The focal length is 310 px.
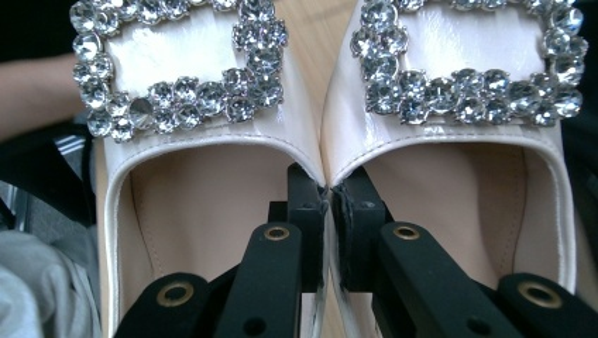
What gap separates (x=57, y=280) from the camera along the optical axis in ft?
1.373

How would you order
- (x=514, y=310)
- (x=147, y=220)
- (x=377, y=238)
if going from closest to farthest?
1. (x=514, y=310)
2. (x=377, y=238)
3. (x=147, y=220)

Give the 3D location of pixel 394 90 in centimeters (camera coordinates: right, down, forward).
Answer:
(2.7, -2.2, 8.5)

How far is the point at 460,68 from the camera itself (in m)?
0.089

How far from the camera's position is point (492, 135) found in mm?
87

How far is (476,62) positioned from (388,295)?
0.070 m

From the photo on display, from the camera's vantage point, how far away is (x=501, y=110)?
0.276ft

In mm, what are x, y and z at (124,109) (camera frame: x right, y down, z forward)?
(-48, -17, 85)

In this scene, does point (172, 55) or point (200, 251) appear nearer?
point (172, 55)

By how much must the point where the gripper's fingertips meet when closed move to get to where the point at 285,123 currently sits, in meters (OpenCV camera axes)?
(-0.013, -0.020, -0.021)

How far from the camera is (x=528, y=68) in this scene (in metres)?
0.091

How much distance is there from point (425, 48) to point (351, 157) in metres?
0.037

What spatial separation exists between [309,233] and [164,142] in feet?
0.165

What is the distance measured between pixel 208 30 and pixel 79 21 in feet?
0.124

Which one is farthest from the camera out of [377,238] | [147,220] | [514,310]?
[147,220]

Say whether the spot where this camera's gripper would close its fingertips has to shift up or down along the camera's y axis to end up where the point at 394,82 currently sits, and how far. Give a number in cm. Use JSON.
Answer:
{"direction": "up", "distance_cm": 3.1}

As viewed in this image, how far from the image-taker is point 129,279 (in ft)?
0.447

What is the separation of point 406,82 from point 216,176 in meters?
0.103

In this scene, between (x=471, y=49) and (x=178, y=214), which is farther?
(x=178, y=214)

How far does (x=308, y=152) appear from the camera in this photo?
93 millimetres

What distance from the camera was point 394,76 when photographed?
8.5cm

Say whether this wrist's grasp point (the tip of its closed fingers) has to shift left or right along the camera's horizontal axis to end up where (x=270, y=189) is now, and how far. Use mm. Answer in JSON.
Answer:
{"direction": "left", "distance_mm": 23}

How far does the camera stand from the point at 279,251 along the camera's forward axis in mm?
63

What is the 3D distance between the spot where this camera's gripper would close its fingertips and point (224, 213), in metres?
0.065

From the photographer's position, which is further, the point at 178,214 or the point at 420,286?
the point at 178,214

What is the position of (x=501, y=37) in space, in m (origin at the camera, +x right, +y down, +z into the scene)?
(0.059, -0.038, 0.089)

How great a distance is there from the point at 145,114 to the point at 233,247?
90 mm
